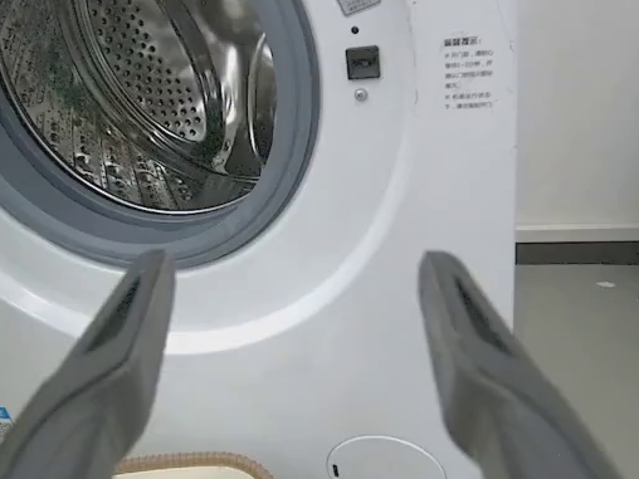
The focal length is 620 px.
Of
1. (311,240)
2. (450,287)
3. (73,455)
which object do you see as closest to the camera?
(73,455)

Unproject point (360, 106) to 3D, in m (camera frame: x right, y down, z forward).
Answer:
(0.029, -0.094, 0.437)

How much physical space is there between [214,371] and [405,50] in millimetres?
334

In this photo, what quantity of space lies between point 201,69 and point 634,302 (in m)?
0.700

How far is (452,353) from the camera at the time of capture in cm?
9.4

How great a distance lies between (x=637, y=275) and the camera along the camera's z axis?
38.34 inches

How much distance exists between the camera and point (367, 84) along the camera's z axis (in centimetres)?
42.9

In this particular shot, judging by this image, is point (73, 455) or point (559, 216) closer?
point (73, 455)

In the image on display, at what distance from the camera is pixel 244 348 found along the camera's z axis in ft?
1.802

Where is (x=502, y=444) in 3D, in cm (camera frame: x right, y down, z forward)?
(2.3, 2.6, 8.0)

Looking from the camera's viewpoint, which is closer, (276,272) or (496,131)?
(496,131)

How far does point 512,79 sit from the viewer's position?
0.391 meters

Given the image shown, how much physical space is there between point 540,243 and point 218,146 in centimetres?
52.4

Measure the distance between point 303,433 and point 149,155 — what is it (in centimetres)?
46.6

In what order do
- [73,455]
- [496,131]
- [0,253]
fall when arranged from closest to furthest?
[73,455] < [496,131] < [0,253]

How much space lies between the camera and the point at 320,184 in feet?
1.559

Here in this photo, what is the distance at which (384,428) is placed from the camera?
0.565m

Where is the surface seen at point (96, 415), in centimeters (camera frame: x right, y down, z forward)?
(-2.9, 2.3, 7.8)

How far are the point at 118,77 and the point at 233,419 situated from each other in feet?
1.562

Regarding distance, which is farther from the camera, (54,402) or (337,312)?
(337,312)

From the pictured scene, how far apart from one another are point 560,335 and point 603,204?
0.708ft

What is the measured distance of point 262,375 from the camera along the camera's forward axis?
562 mm

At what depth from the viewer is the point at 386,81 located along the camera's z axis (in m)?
0.422
